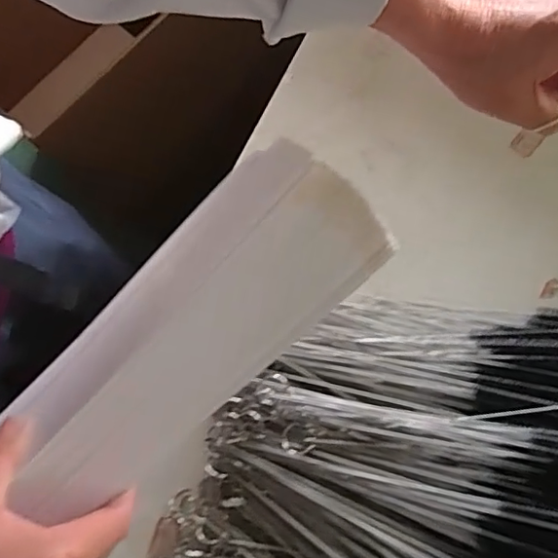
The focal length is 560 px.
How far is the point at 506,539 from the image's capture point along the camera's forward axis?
395 mm

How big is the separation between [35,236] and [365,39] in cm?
37.6

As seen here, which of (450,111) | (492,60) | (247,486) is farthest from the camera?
(450,111)

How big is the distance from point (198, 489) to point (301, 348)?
0.496 ft

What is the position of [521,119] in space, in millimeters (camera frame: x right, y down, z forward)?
(154, -102, 339)

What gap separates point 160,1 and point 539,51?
226 millimetres

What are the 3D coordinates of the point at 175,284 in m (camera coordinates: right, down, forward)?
(-0.068, 0.002, 0.382)

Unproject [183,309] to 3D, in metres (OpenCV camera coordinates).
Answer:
(-0.062, 0.018, 0.377)

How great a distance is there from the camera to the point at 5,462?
34.0 centimetres

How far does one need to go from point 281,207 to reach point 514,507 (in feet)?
0.882

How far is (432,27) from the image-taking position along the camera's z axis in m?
0.320

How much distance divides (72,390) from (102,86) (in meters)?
0.417

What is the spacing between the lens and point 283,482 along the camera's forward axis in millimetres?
463

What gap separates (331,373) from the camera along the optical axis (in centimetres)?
47.8

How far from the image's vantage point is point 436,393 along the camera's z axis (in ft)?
1.504

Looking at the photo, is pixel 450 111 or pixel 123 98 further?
pixel 123 98

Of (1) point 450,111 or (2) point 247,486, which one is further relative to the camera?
(1) point 450,111

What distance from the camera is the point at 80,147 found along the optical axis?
69.6 cm

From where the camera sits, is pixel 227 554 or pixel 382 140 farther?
pixel 382 140

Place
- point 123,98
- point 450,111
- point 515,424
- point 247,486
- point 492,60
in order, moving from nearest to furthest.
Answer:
point 492,60
point 515,424
point 247,486
point 450,111
point 123,98

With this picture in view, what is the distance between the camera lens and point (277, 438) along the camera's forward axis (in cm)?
46.9

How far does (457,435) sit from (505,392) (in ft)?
0.177

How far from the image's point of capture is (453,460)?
1.412ft
